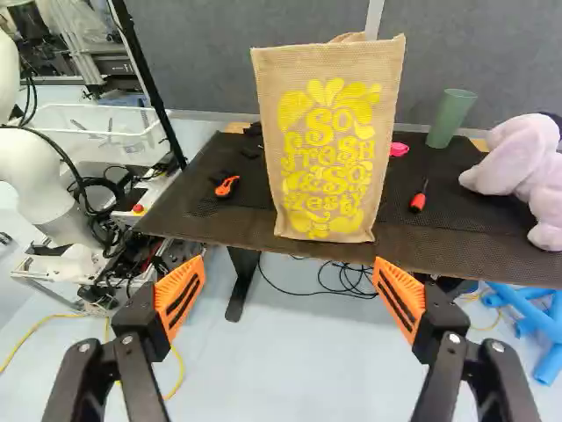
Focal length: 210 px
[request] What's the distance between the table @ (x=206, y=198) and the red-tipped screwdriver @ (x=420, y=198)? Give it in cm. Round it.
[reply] 55cm
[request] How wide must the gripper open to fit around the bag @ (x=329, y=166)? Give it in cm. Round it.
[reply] 21cm
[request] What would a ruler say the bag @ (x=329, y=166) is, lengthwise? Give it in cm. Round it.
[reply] 34cm
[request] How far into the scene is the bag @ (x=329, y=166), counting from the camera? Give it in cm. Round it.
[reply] 35cm
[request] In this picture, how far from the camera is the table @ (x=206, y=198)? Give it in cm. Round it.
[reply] 57cm
